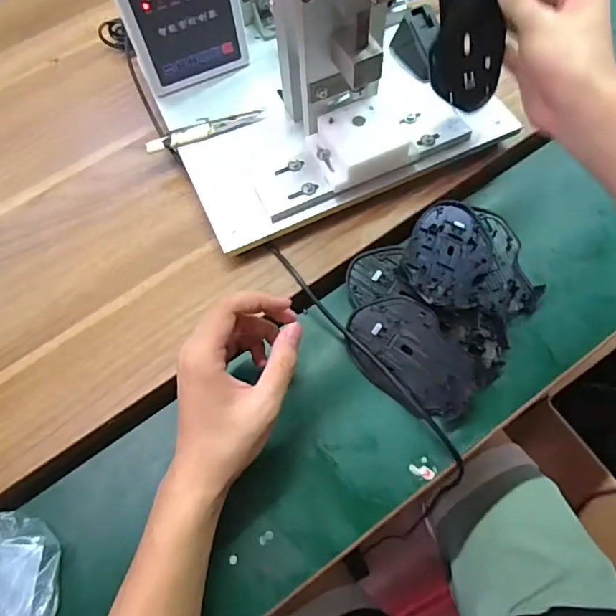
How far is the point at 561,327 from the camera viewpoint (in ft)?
1.446

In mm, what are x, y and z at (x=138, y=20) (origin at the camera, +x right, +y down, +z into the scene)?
(-154, -262, 426)

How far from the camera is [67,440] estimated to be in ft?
1.267

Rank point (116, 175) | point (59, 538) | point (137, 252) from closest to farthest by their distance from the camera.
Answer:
point (59, 538), point (137, 252), point (116, 175)

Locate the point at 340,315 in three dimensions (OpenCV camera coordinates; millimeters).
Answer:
(29, 6, 447)

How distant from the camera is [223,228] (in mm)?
431

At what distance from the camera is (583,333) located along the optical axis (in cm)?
44.3

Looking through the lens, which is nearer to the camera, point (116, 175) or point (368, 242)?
point (368, 242)

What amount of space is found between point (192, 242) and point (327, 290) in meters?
0.135

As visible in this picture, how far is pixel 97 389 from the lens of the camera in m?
0.401

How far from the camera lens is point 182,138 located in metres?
0.467

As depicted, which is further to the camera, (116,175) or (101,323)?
(116,175)

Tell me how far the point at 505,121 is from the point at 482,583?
44.7cm

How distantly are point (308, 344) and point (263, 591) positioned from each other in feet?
0.614

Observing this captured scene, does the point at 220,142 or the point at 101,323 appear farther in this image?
the point at 220,142

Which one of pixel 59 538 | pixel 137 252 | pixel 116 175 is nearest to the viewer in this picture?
pixel 59 538

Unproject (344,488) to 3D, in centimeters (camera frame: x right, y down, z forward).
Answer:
(2.8, 14.0, 39.7)

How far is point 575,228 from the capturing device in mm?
466

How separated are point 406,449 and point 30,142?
1.622 feet

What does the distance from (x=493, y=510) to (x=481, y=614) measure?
97 millimetres

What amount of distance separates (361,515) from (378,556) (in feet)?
2.417

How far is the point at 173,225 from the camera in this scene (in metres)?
0.466

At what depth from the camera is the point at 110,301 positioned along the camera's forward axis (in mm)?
433
